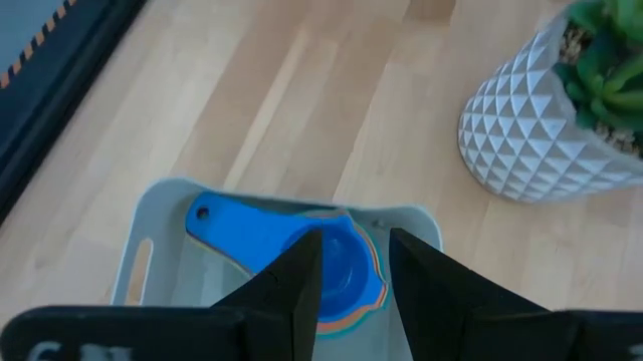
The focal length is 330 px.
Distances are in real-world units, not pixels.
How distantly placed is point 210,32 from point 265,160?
14.3cm

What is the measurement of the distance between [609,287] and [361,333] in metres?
0.24

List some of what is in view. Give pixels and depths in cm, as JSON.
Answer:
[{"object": "blue cup", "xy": [345, 266], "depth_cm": 22.0}]

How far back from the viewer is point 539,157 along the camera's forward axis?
0.23m

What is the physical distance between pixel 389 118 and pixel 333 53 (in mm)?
88

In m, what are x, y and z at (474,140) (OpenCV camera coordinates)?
(0.133, -0.038, 0.285)

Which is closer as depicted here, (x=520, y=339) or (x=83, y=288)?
(x=520, y=339)

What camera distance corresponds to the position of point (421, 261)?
0.08 metres

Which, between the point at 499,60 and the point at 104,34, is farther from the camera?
the point at 499,60

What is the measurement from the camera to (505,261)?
0.974 ft

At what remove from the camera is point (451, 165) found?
313 mm

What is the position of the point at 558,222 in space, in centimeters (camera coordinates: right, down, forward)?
(22.7, 3.7, 31.2)

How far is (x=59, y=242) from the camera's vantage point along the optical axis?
260 mm

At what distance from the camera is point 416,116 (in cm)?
32.1

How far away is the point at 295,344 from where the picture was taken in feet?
0.20

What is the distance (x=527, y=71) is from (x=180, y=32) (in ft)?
0.99

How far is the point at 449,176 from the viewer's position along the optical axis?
12.21 inches

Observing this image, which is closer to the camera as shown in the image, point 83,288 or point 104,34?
point 83,288
